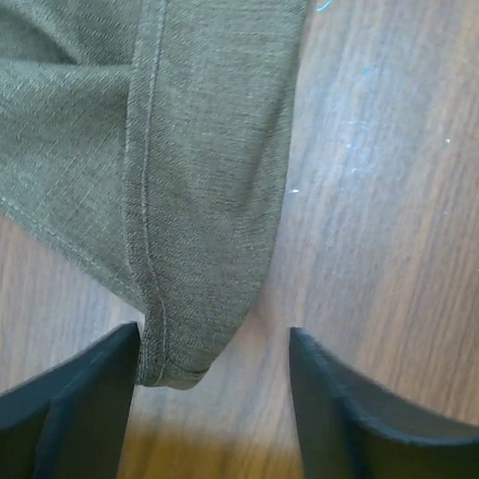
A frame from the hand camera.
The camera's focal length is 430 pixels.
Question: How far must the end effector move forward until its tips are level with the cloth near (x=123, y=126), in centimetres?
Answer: 10

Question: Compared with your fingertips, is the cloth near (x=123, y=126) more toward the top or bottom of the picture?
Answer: top

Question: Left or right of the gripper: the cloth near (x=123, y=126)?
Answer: left

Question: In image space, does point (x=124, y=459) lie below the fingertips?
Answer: yes

